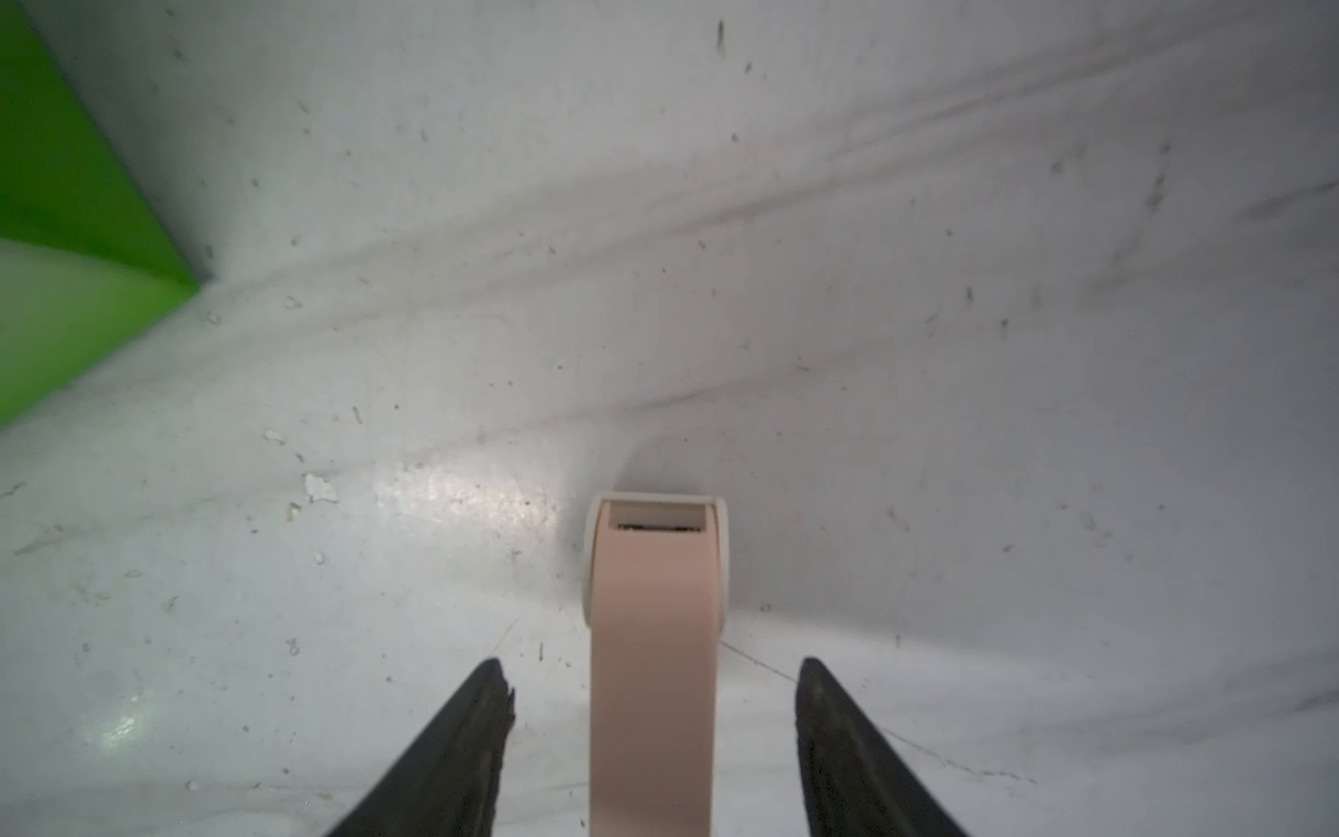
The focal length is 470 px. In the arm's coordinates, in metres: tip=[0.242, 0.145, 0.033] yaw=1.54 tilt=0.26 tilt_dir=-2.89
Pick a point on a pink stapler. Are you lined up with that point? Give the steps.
Pink stapler: pixel (656, 572)
Going straight down, the gripper lands at: (653, 685)
Offset right in the picture ≈ 0.001 m
Offset up in the picture ≈ 0.023 m
Picture right, in the arm's axes = (cos(yaw), sin(yaw)) = (cos(1.54), sin(1.54)) = (0.031, 1.000)
Picture up, in the arm's axes = (-sin(yaw), cos(yaw)) = (-1.000, 0.031)
Move = offset right × picture right + offset up × picture up = 0.001 × (0.031, 1.000) + 0.023 × (-1.000, 0.031) = (-0.023, 0.002) m
Target = tip + move = (0.242, 0.145) + (-0.023, 0.002) = (0.219, 0.147) m
Length of the move = √((-0.023)² + 0.002²) = 0.023 m
Lined up (within 0.02 m)? 0.023 ≥ 0.02, so no
